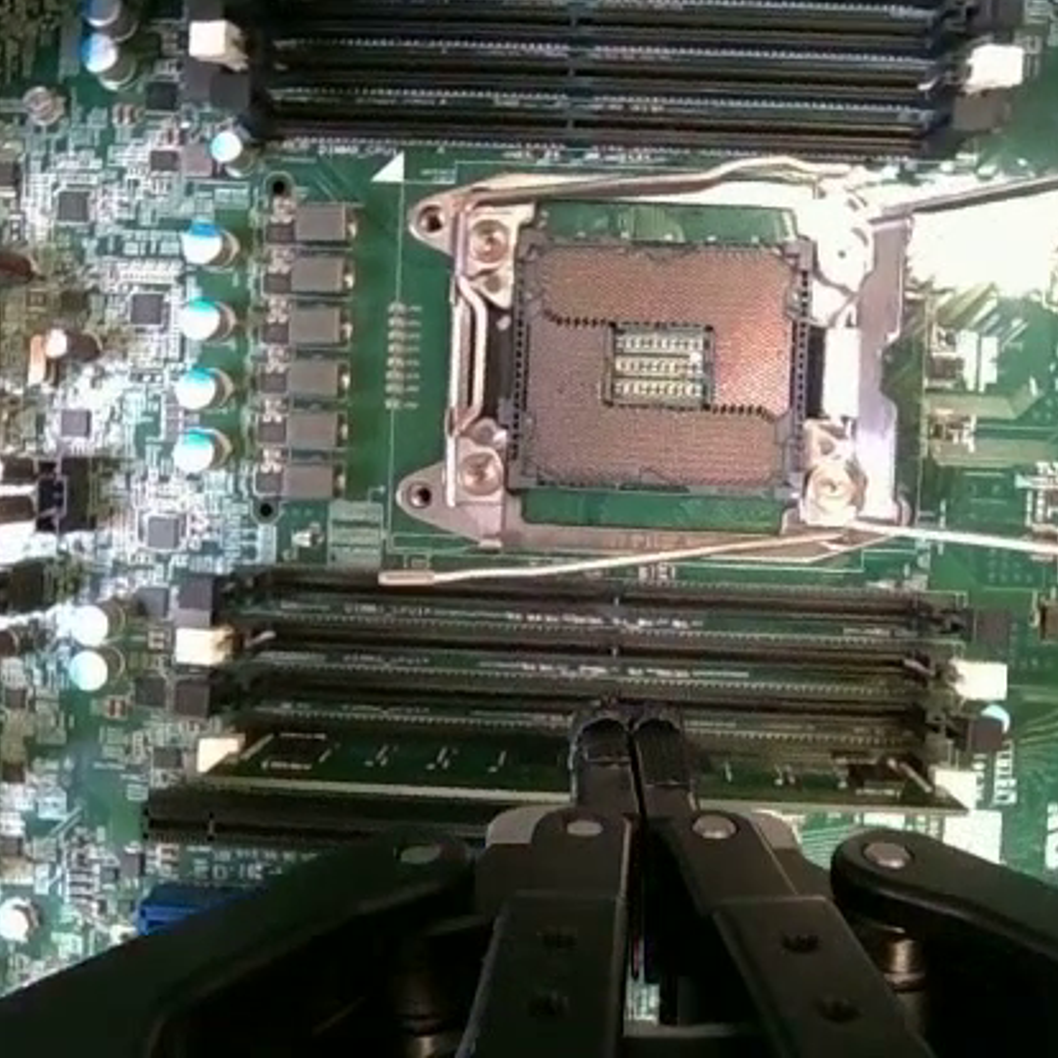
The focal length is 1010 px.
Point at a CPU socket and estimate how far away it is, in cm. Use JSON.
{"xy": [660, 369], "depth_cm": 20.3}
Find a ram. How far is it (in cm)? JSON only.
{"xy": [379, 747], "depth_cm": 19.7}
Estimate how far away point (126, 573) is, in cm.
20.9
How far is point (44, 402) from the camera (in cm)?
20.9
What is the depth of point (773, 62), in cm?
20.1
